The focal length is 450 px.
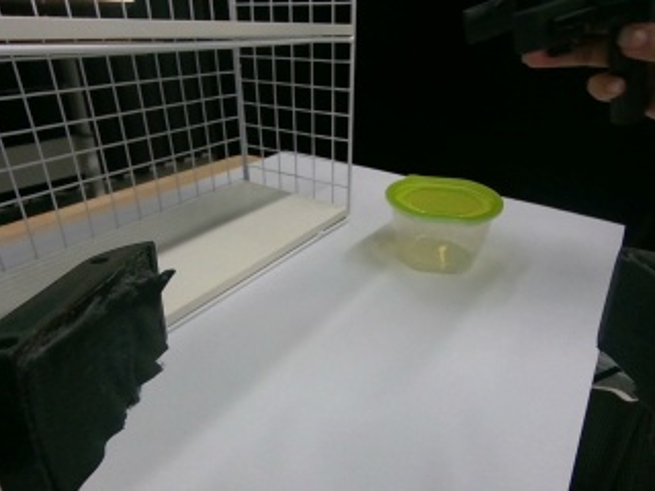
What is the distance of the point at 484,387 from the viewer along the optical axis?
0.276m

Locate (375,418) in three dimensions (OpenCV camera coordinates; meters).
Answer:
(0.028, 0.100, 0.255)

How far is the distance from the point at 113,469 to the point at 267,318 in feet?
0.466

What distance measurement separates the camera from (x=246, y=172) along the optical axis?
1.939ft

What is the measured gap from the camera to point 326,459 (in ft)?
0.756

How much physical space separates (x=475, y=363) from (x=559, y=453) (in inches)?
2.95

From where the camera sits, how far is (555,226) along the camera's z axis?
1.626 feet

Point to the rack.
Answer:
(111, 152)

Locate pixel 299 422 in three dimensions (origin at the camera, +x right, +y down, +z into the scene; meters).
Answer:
(-0.016, 0.100, 0.252)

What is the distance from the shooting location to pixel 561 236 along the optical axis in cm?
47.4

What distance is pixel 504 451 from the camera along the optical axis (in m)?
0.235

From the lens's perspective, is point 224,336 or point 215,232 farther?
point 215,232

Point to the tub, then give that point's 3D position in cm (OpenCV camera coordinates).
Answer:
(443, 221), at (9.4, -1.9, 35.8)

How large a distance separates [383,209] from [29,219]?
1.273ft

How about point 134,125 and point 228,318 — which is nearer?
point 228,318

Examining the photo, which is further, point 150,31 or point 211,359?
point 211,359

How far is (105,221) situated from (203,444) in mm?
321

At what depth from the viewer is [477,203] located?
40.2 cm

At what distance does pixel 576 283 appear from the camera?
38.8 cm
